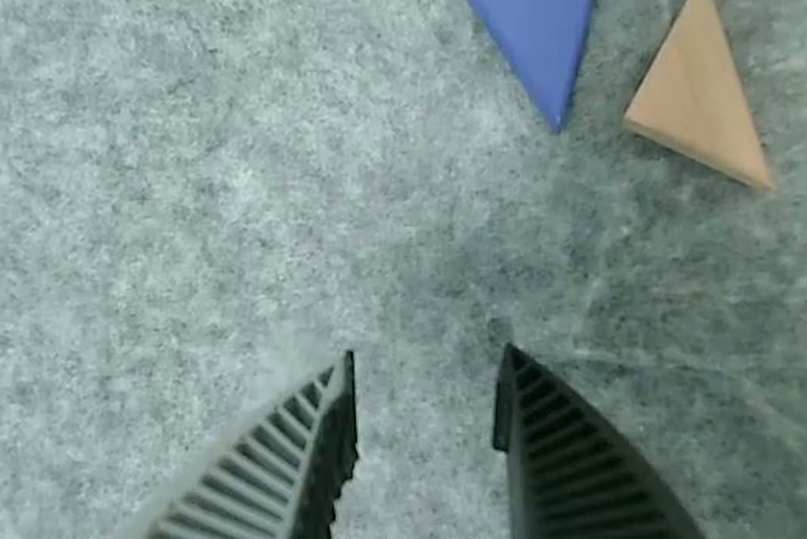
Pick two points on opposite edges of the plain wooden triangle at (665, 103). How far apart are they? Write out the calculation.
Actual span: about 2.3 cm
Edge pixels: (625, 117), (738, 80)
Span in pixels = sqrt((738 - 625)^2 + (117 - 80)^2) = 119 px
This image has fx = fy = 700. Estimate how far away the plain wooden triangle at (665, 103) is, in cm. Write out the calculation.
Depth = focal length * actual span / span in pixels = 700 * 2.3 / 119 = 13.5 cm
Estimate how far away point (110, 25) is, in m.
0.164
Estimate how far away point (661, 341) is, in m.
0.150
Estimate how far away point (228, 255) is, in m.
0.161
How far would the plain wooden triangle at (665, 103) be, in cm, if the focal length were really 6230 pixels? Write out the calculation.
Depth = focal length * actual span / span in pixels = 6230 * 2.3 / 119 = 120.4 cm
